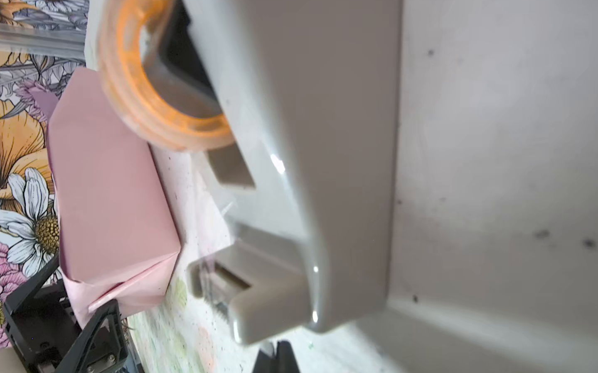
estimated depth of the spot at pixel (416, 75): 2.6 inches.
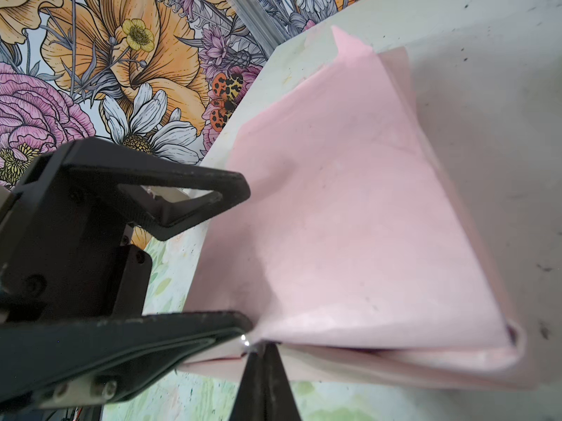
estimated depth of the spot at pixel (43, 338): 2.5 inches.
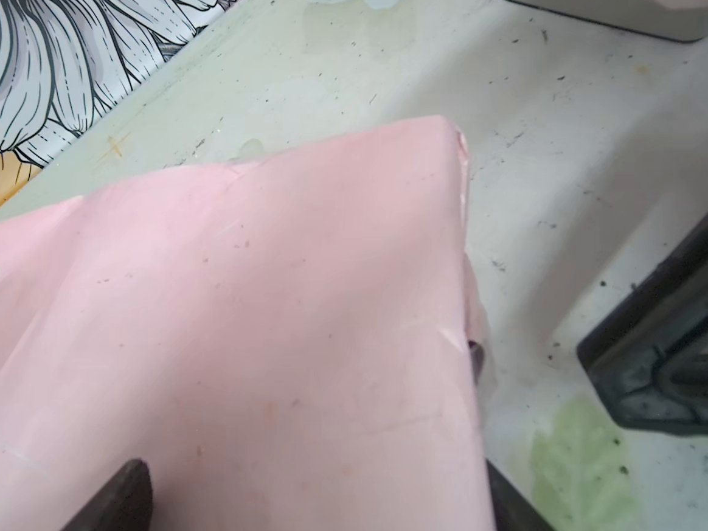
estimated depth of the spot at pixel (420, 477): 3.1 inches.
